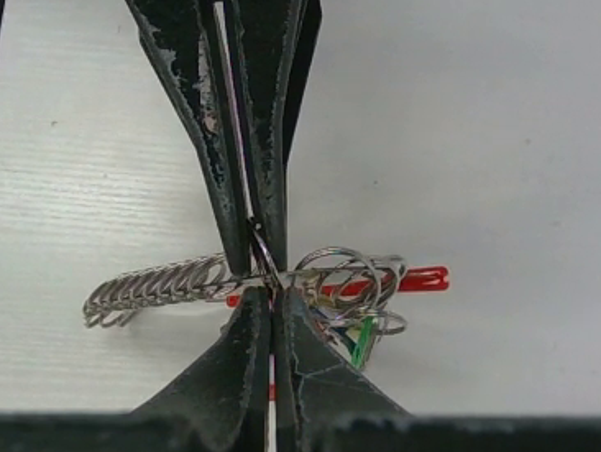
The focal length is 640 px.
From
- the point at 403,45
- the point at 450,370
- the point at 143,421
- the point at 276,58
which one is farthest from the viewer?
the point at 403,45

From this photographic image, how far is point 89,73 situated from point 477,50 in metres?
0.195

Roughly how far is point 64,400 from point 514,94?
0.855ft

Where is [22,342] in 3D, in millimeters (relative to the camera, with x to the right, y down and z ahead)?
(-126, 53, 284)

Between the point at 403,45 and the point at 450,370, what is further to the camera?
the point at 403,45

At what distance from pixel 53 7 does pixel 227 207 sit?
0.229 m

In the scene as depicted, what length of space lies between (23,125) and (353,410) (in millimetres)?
274

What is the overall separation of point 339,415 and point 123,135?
0.255 metres

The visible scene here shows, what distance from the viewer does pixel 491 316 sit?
302mm

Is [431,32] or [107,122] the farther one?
[431,32]

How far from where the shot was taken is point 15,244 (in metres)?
0.293

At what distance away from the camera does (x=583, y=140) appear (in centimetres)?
32.4

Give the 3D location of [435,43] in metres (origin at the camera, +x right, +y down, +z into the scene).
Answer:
(0.069, -0.093, 0.329)

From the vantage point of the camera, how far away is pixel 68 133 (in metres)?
0.305

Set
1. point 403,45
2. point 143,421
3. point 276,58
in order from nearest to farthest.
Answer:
1. point 143,421
2. point 276,58
3. point 403,45

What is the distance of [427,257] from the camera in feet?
1.003

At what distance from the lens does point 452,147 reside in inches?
12.52

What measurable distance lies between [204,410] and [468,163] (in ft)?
0.861

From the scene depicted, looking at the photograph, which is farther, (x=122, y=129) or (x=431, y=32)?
(x=431, y=32)

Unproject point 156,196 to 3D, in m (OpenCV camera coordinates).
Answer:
(-0.068, -0.014, 0.302)

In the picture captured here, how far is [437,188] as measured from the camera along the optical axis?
313mm

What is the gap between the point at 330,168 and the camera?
1.020 ft

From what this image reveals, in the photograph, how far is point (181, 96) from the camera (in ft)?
0.431
